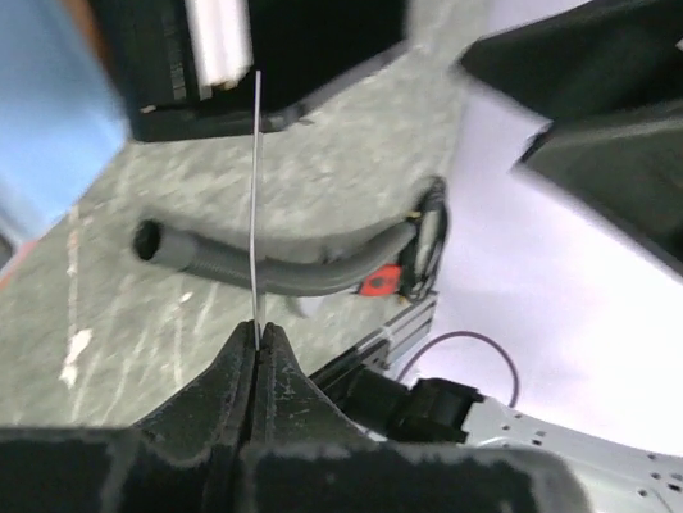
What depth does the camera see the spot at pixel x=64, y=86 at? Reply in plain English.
The spot at pixel x=64, y=86 appears at a camera distance of 21.8 centimetres.

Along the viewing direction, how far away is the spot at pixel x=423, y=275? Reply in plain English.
In camera coordinates, the spot at pixel x=423, y=275 has a depth of 72.7 centimetres.

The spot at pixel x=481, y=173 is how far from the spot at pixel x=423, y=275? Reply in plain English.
In the real scene, the spot at pixel x=423, y=275 and the spot at pixel x=481, y=173 are separated by 19.0 centimetres, point to point.

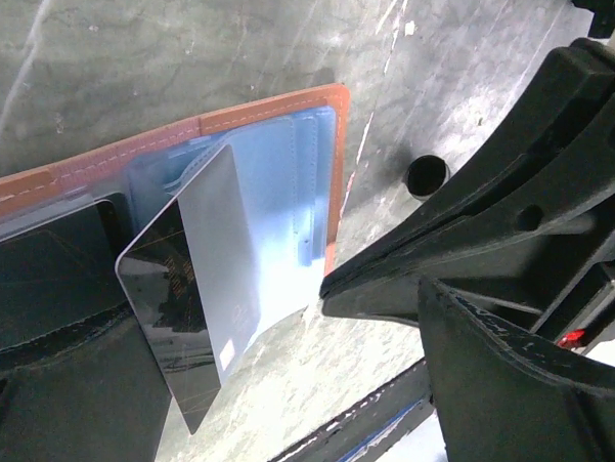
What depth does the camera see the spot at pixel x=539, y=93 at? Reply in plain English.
The spot at pixel x=539, y=93 appears at a camera distance of 14.3 centimetres.

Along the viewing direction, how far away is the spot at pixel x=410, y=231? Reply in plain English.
In camera coordinates, the spot at pixel x=410, y=231 has a depth of 15.9 centimetres.

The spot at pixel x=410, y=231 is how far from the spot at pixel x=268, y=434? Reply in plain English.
In the real scene, the spot at pixel x=268, y=434 and the spot at pixel x=410, y=231 are separated by 16.7 centimetres, point to point.

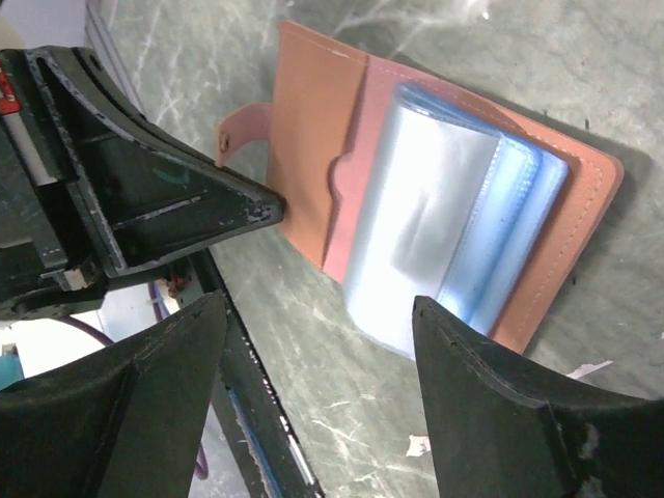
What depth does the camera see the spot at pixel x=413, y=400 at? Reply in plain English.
The spot at pixel x=413, y=400 appears at a camera distance of 20.5 centimetres.

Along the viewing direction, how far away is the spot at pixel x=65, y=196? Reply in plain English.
In camera coordinates, the spot at pixel x=65, y=196 has a depth of 19.8 centimetres.

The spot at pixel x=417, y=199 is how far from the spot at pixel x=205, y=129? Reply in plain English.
In the real scene, the spot at pixel x=205, y=129 and the spot at pixel x=417, y=199 are separated by 21.3 centimetres, point to point.

